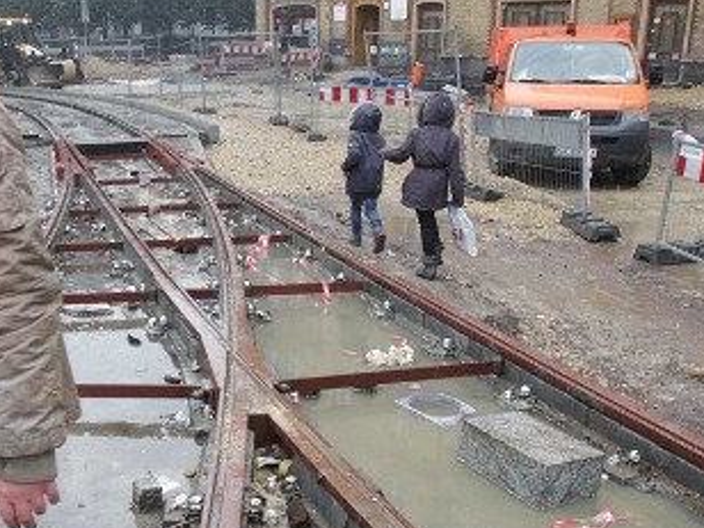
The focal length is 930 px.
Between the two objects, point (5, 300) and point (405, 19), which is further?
point (405, 19)

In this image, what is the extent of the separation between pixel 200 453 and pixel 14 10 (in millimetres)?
47403

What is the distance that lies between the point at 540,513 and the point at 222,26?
4915cm

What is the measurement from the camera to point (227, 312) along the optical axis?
6352 millimetres

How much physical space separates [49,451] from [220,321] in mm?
4554

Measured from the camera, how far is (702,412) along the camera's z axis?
5848mm

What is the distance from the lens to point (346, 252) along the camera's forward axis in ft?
27.2

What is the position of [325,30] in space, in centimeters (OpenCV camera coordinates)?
(-129, -885, 3693)

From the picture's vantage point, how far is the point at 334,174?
14.1 metres

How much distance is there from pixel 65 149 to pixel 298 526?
36.0ft

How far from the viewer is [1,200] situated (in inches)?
71.9

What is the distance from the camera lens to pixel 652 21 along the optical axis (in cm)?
2929

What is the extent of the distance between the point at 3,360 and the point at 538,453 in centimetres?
314

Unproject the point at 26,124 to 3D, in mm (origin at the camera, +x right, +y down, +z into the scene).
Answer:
(-6934, -2980, 19049)

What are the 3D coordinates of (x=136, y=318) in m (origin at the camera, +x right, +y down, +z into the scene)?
(-1.66, 0.42, 6.92)

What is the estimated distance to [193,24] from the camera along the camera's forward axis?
49185mm

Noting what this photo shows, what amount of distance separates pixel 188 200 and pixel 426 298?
4870 mm

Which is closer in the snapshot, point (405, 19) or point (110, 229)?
point (110, 229)

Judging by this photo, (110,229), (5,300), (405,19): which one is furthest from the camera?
(405,19)

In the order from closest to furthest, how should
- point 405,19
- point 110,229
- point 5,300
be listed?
point 5,300, point 110,229, point 405,19

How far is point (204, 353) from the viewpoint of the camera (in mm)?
5572

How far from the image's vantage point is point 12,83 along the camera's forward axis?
32.4 meters
